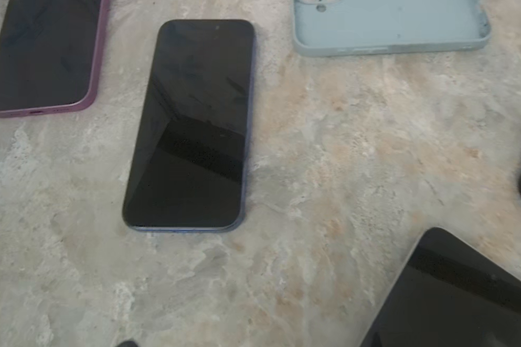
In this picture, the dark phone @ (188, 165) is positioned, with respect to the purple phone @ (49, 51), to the right.
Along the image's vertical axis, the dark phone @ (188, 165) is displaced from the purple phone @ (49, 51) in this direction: down.
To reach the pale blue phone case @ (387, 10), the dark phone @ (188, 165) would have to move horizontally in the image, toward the right.
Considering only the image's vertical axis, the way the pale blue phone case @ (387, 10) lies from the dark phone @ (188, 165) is up.
